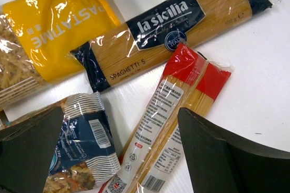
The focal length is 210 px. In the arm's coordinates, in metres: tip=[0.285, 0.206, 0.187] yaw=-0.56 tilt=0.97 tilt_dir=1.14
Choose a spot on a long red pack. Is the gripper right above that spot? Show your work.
Long red pack: pixel (164, 134)
Where the gripper would land: (144, 107)
Error right in the picture ≈ 0.030 m
Error up in the picture ≈ -0.037 m
Picture right, in the arm's axes = (cos(yaw), sin(yaw)) = (cos(-0.56), sin(-0.56)) = (0.847, -0.531)
Picture up, in the arm's axes = (-sin(yaw), cos(yaw)) = (0.531, 0.847)
Move = error right * picture right + error up * picture up = 0.030 * (0.847, -0.531) + (-0.037) * (0.531, 0.847) = (0.006, -0.047) m
Target = tip + move = (0.285, 0.206) + (0.006, -0.047) = (0.291, 0.159) m
Distance to move = sqrt(0.006^2 + (-0.047)^2) = 0.047 m
Lined up (within 0.02 m)? 0.047 >= 0.02, so no
